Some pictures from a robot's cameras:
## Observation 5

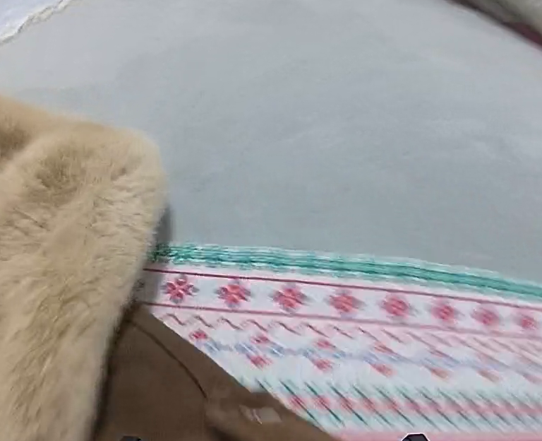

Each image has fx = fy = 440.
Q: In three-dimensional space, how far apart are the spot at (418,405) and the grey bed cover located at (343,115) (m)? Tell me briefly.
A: ~0.25 m
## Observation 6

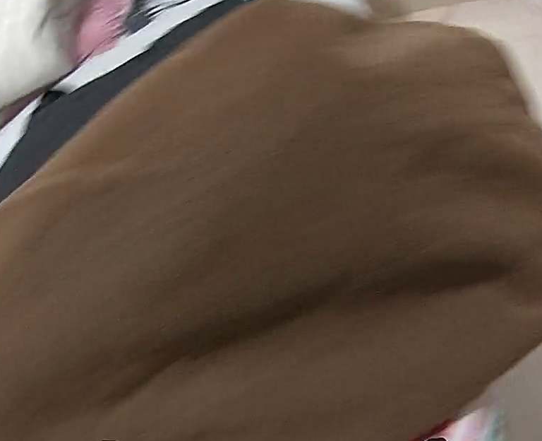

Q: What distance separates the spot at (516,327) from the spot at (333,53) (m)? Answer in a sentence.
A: They're about 0.13 m apart.
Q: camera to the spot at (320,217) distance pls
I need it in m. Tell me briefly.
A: Close to 0.15 m.
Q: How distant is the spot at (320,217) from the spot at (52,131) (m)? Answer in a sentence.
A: They're about 0.28 m apart.
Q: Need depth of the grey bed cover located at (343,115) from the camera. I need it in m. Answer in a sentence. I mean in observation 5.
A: I'd estimate 0.35 m.
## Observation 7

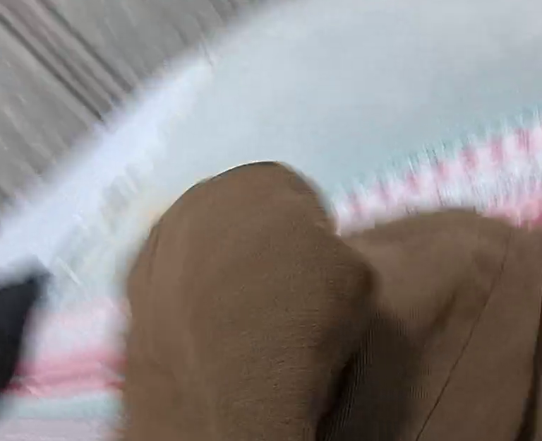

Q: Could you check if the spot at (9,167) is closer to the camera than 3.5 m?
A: Yes.
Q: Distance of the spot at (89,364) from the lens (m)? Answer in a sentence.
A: That's 0.42 m.
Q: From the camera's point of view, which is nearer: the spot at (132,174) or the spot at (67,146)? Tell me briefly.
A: the spot at (132,174)
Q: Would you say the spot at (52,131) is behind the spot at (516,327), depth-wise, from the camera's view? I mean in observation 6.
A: Yes.
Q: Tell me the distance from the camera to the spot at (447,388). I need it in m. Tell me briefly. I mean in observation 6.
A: About 0.14 m from the camera.
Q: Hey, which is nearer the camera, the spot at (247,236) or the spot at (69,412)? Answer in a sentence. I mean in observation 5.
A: That would be the spot at (69,412).
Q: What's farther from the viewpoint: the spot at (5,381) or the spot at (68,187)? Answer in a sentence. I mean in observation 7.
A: My answer is the spot at (68,187).
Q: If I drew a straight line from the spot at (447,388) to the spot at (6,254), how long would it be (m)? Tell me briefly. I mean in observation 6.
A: Just about 0.19 m.
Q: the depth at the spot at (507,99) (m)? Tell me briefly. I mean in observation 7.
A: Roughly 0.39 m.
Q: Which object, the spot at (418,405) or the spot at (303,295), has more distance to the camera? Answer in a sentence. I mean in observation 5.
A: It's the spot at (303,295).
